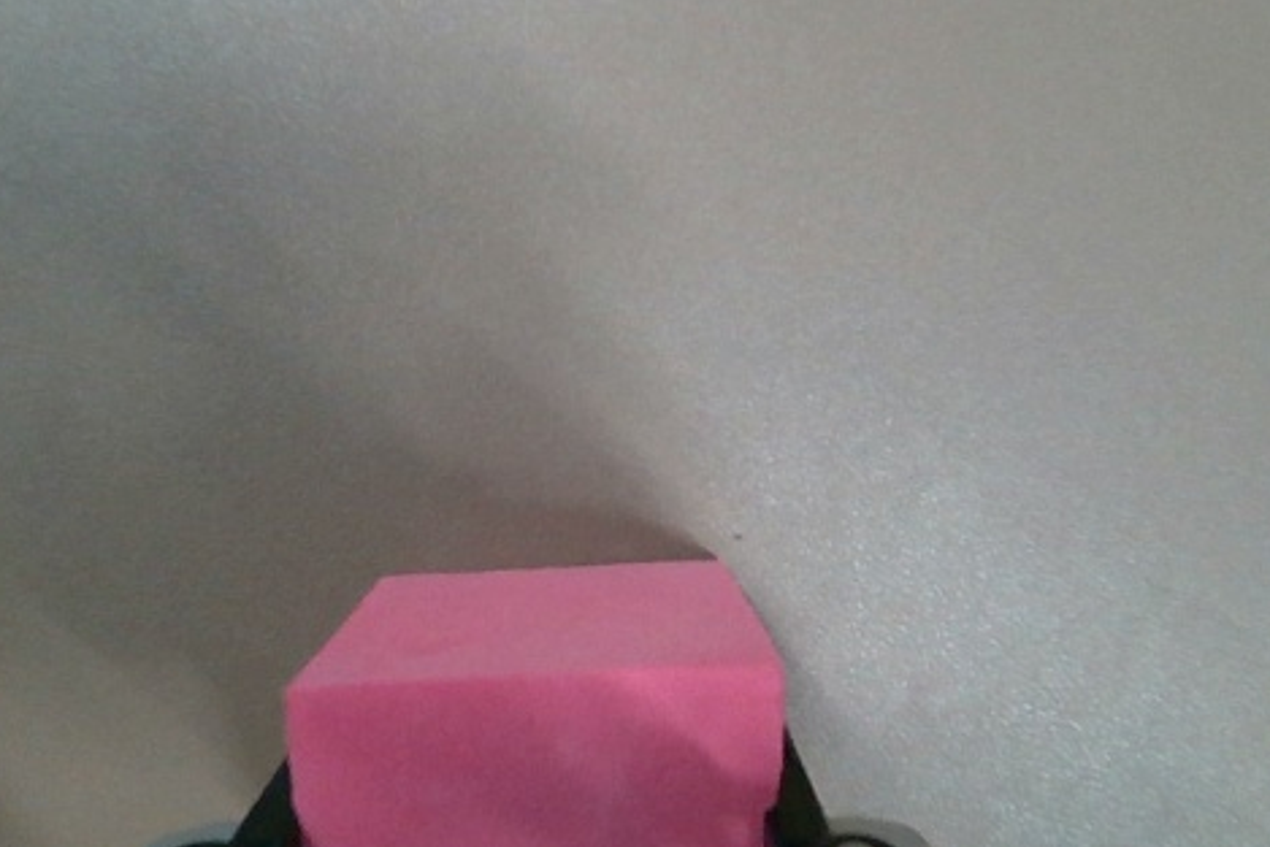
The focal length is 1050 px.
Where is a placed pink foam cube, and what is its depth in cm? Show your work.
Position in the image: (537, 753)
Endpoints: (293, 790), (775, 790)
Size in pixels = 775 - 293 = 482 px
Physical size: about 5.8 cm
Depth = focal length * physical size / size in pixels = 1050 * 5.8 / 482 = 12.6 cm
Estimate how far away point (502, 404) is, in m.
0.181
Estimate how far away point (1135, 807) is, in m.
0.185
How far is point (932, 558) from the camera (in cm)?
18.3
